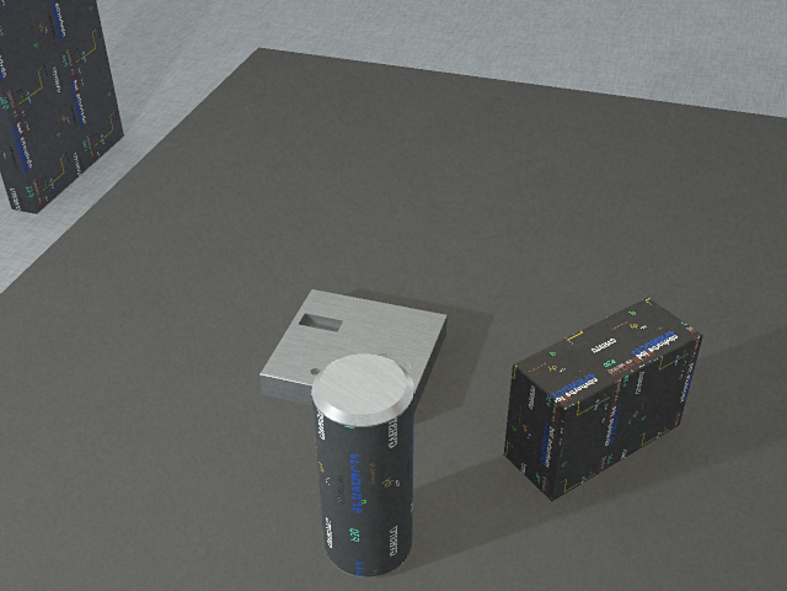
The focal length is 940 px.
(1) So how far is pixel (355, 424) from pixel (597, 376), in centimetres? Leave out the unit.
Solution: 17.1
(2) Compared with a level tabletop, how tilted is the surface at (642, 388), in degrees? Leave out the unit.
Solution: 90
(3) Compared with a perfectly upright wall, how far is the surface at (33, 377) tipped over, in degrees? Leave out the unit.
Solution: 90
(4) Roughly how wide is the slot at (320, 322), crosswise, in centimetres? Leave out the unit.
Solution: 1.4
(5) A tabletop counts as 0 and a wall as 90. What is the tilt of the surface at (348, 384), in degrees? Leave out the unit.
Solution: 0
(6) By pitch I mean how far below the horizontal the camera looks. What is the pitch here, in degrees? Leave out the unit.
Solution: 38
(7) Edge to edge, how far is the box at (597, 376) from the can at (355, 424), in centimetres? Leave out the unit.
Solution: 8.6
